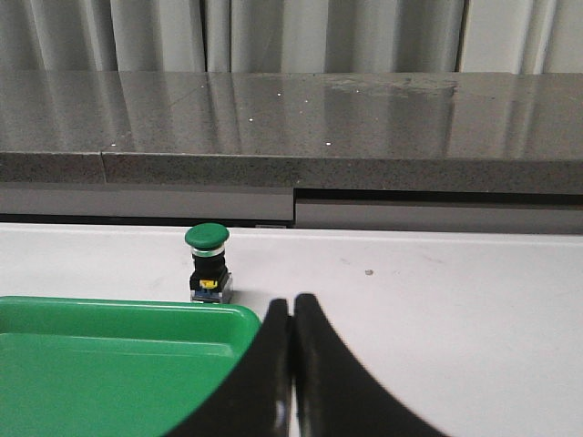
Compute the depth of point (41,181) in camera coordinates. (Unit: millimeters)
543

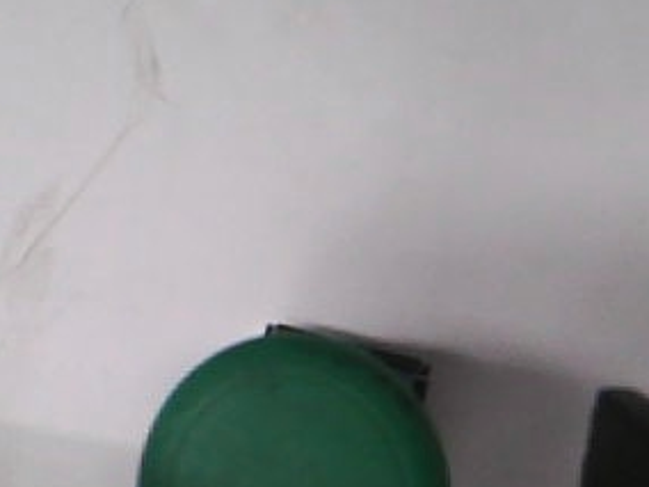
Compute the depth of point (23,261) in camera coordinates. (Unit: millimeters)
222

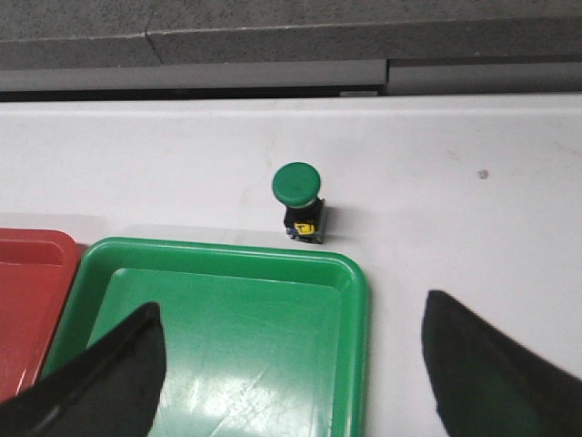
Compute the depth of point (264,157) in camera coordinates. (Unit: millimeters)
454

